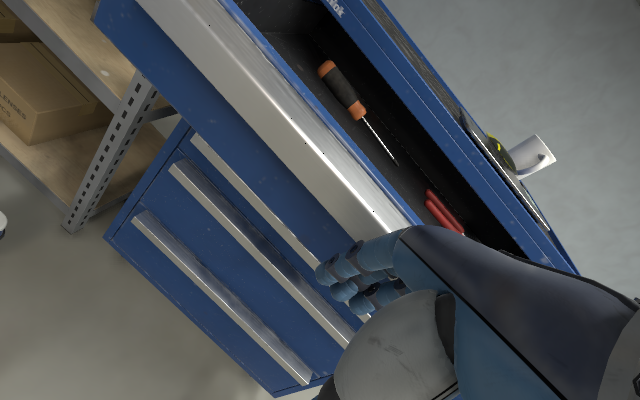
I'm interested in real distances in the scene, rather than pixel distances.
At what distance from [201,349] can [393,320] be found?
1.07m

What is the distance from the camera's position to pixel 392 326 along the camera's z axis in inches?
2.96

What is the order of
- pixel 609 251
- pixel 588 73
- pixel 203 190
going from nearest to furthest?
pixel 203 190 < pixel 588 73 < pixel 609 251

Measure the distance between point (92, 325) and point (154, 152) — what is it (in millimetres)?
594

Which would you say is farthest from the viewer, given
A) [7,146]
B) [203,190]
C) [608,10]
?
[608,10]

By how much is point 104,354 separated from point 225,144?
866 mm

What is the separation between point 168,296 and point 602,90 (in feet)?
21.55

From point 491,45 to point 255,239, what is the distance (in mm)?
5859

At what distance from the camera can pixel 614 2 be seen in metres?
4.31

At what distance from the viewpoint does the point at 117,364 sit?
0.80m

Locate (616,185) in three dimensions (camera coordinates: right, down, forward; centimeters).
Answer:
(516.6, -25.3, 529.0)

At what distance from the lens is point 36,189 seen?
884 millimetres

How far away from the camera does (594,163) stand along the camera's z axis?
206.59 inches

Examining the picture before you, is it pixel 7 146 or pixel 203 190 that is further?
pixel 7 146

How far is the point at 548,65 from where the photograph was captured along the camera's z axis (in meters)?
4.85

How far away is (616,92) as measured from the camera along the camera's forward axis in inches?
186.50

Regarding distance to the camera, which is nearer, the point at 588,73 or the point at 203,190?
the point at 203,190

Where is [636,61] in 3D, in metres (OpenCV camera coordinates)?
(4.699, -2.056, 4.508)

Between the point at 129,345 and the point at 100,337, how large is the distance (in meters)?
0.07

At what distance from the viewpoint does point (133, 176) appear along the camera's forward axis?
100.7cm

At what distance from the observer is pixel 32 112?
765 millimetres

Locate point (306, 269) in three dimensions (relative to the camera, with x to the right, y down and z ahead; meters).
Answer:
(-0.028, 0.145, 0.634)
